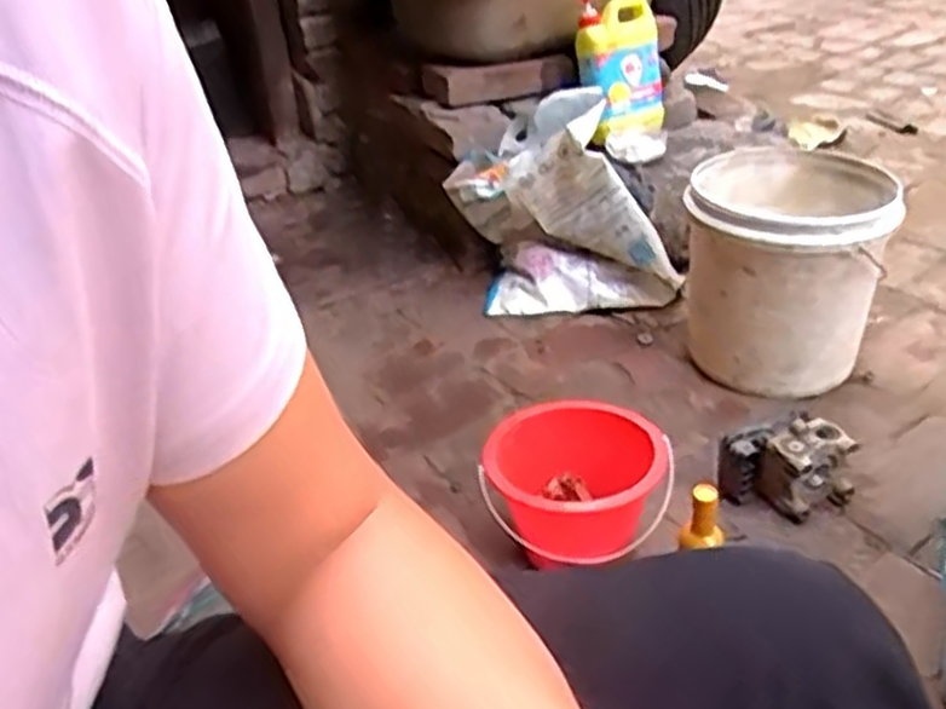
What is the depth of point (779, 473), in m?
0.965
